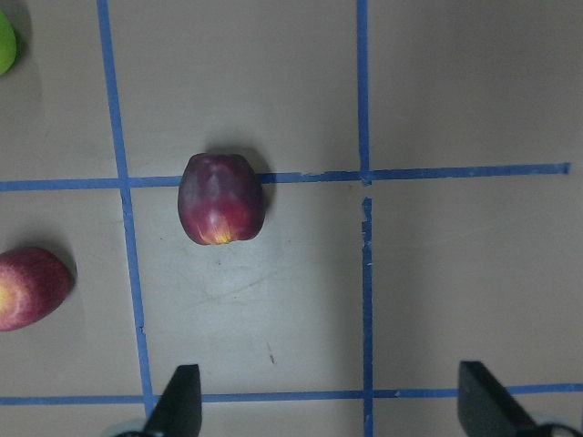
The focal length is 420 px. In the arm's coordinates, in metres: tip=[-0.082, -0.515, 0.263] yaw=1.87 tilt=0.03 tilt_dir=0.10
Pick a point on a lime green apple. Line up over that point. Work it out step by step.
Lime green apple: pixel (6, 32)
Going straight down, the gripper lands at: (310, 238)
Error right in the picture ≈ -0.266 m
Error up in the picture ≈ 0.196 m
Picture right, in the arm's axes = (cos(yaw), sin(yaw)) = (cos(1.87), sin(1.87)) = (-0.295, 0.956)
Picture up, in the arm's axes = (-sin(yaw), cos(yaw)) = (-0.956, -0.295)
Move = error right × picture right + error up × picture up = -0.266 × (-0.295, 0.956) + 0.196 × (-0.956, -0.295) = (-0.109, -0.312) m
Goal = tip + move = (-0.082, -0.515) + (-0.109, -0.312) = (-0.191, -0.827) m
Length of the move = √((-0.109)² + (-0.312)²) = 0.330 m
Lined up before moving (within 0.02 m)? 0.330 ≥ 0.02, so no
